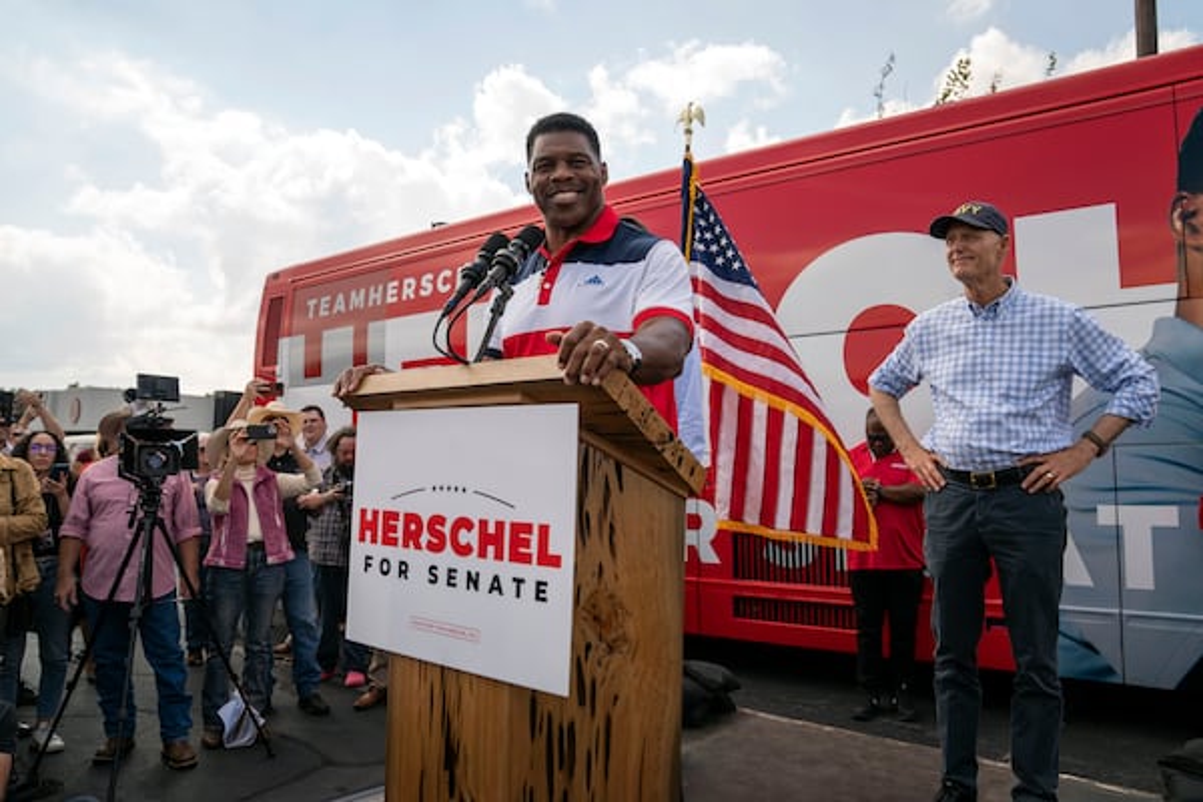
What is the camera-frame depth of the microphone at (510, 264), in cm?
171.3
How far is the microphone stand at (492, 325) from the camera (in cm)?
170.9
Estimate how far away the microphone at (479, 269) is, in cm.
180.8
